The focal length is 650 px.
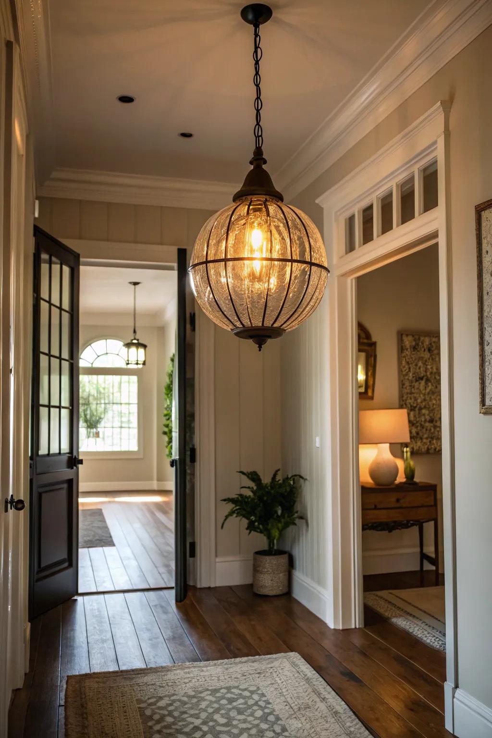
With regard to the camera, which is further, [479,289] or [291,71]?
[291,71]

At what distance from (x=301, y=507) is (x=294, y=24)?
3.18 meters

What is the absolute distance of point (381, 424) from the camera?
5293 millimetres

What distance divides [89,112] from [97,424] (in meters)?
8.24

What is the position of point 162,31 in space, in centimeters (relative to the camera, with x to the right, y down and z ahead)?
(-39, -158, 306)

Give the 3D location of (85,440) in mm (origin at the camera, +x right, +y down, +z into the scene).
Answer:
(-2820, 1264, 11469)

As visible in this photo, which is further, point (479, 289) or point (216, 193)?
point (216, 193)

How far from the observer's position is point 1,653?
7.95 ft

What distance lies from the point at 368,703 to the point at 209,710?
0.74 meters

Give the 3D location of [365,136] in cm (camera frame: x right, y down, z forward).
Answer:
(71, -138, 387)

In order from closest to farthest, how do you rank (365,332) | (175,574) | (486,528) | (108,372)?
(486,528)
(175,574)
(365,332)
(108,372)

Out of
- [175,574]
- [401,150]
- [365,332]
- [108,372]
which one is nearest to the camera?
[401,150]

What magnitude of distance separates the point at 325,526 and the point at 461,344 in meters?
1.93

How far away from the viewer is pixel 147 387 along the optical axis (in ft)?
38.7

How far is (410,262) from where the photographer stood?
5.81 metres

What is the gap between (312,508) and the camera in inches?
181

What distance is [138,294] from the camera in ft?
32.4

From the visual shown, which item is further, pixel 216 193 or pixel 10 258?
pixel 216 193

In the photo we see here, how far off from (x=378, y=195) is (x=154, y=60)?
1.41 meters

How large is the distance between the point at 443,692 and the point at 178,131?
353 centimetres

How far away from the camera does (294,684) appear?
10.5 feet

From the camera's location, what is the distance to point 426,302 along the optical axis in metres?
5.82

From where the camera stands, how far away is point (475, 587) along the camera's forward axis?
2.71m
